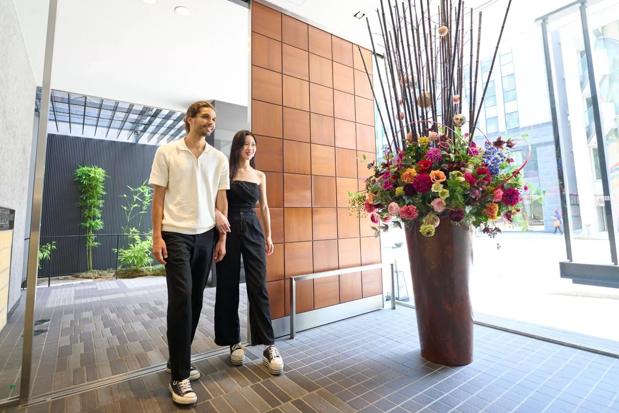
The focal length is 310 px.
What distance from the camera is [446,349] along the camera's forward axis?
2.08 metres

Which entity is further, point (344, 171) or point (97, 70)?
point (97, 70)

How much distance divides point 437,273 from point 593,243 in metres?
2.08

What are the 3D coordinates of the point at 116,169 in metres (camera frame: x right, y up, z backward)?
(-4.81, 0.93, -7.78)

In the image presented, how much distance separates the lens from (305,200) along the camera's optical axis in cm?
301

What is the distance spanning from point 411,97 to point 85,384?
9.30 ft

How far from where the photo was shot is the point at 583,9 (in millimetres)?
3010

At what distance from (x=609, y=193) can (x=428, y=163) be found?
2.19 meters

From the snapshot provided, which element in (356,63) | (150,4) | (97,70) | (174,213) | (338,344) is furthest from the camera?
(97,70)

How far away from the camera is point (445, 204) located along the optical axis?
191 centimetres

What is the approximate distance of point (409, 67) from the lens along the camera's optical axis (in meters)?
2.42

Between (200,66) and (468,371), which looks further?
(200,66)

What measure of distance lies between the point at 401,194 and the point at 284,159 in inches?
48.8

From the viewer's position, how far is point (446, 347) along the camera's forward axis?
208 centimetres

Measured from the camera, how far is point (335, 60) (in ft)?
11.2

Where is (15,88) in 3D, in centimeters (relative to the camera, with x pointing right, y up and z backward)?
(-285, 114, -304)

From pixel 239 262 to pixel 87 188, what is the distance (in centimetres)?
685

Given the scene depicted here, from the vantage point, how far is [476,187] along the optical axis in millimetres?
1916

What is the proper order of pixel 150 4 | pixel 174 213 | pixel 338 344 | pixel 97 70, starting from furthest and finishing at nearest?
pixel 97 70, pixel 150 4, pixel 338 344, pixel 174 213

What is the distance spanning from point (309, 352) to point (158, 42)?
12.4 ft

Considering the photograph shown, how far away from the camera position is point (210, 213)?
2018mm

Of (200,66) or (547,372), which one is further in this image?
(200,66)

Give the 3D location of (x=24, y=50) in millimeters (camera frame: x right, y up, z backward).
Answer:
(-3149, 1724, -3468)
